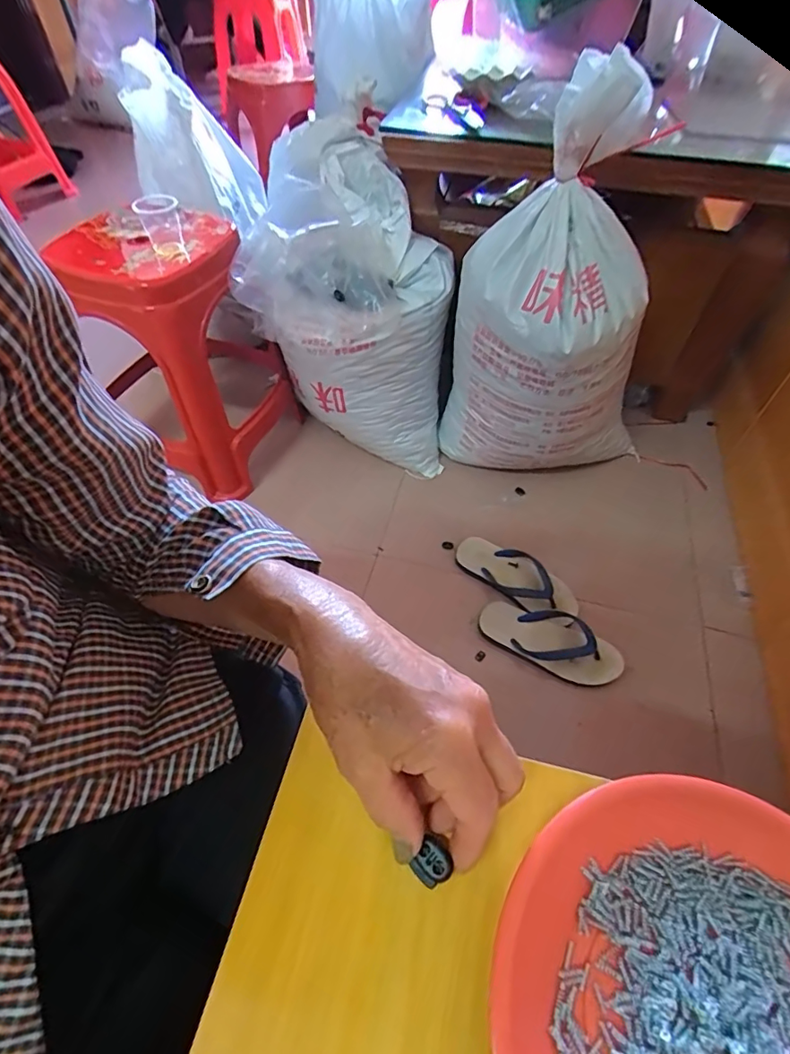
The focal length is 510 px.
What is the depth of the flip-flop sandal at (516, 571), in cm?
92.8
